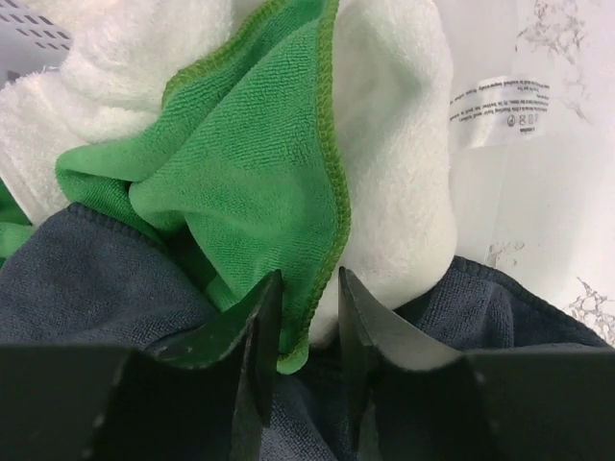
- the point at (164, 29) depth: 5.3 in.
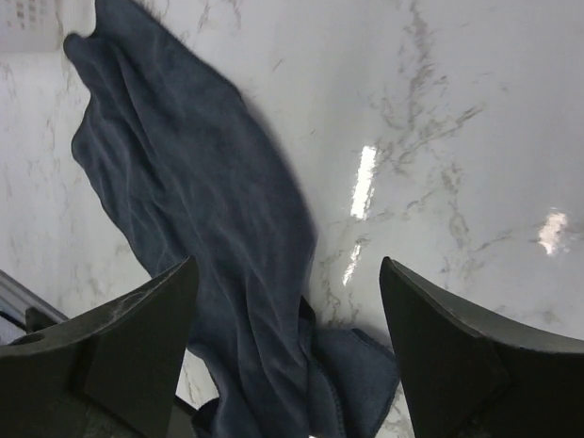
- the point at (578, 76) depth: 7.8 in.
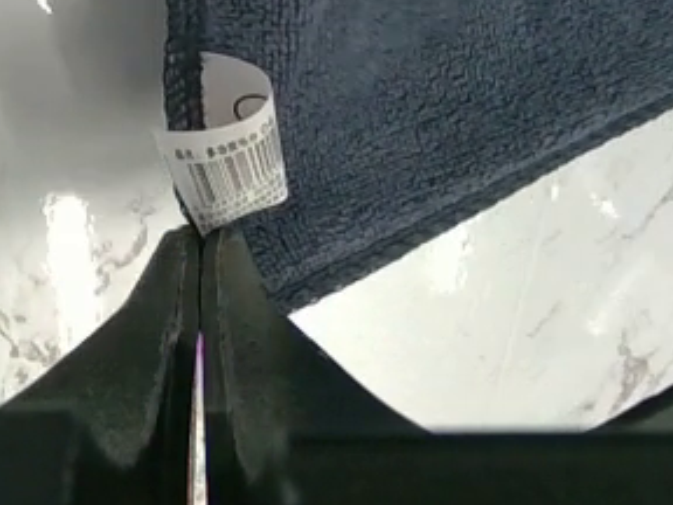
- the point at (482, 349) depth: 10.7 in.
